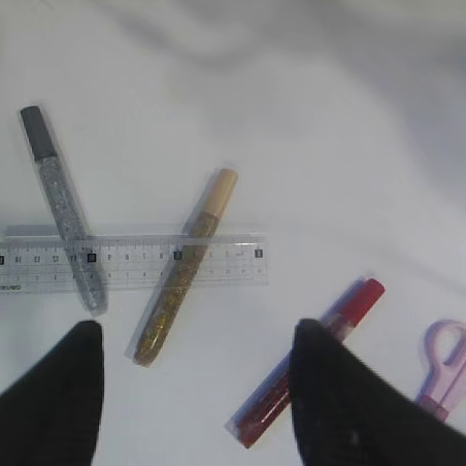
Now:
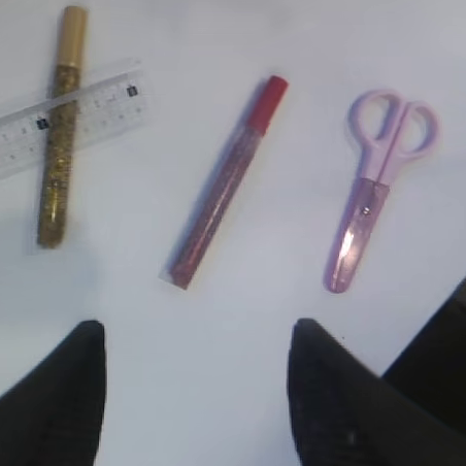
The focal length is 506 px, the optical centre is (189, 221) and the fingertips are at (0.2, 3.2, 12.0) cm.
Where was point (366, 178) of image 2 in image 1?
[431, 398]
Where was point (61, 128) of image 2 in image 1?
[190, 263]
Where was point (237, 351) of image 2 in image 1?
out of view
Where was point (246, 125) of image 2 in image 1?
[341, 313]
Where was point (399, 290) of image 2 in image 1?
out of view
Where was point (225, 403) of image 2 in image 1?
out of view
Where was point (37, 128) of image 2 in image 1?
[172, 257]
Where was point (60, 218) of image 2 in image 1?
[160, 340]
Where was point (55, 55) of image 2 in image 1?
[201, 201]
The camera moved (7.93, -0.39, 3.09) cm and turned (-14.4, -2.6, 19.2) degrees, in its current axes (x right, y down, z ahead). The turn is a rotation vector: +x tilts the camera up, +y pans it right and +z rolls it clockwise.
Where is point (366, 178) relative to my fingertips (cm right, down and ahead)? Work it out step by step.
Match in image 1: (431, 398)
Lens distortion: small
Without the rotation = (431, 398) rotated by (14.4, 2.6, -19.2) degrees = (474, 179)
Shift in x = 474 - 366 = 108 px
Pixels from centre = 474 - 189 = 285 px
Depth = (focal length * move right - pixels from centre * move ahead) / shift = (506 * 7.93 - 285 * 3.09) / 108 = (4012.58 - 880.65) / 108 = 3131.93 / 108 = 29.0 cm
Right of the camera = (x - centre x) * depth / focal length = (366 - 189) * 29.0 / 506 = 10.1 cm
Down from the camera = (y - centre y) * depth / focal length = (178 - 221) * 29.0 / 506 = -2.5 cm
From the fingertips = (right, down, depth) - fingertips = (10.1, -2.5, 29.0) - (0.2, 3.2, 12.0) = (9.9, -5.7, 17.0) cm
Would the fingertips close on that exact spot? no
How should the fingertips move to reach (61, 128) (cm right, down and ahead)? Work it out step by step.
Match in image 1: (190, 263)
Lens distortion: small
Without the rotation = (190, 263) rotated by (14.4, 2.6, -19.2) degrees = (205, 131)
Shift in x = 205 - 61 = 144 px
Pixels from centre = 205 - 189 = 16 px
Depth = (focal length * move right - pixels from centre * move ahead) / shift = (506 * 7.93 - 16 * 3.09) / 144 = (4012.58 - 49.44) / 144 = 3963.14 / 144 = 27.5 cm
Right of the camera = (x - centre x) * depth / focal length = (61 - 189) * 27.5 / 506 = -7.0 cm
Down from the camera = (y - centre y) * depth / focal length = (128 - 221) * 27.5 / 506 = -5.1 cm
From the fingertips = (right, down, depth) - fingertips = (-7.0, -5.1, 27.5) - (0.2, 3.2, 12.0) = (-7.2, -8.3, 15.5) cm
Would the fingertips close on that exact spot? no
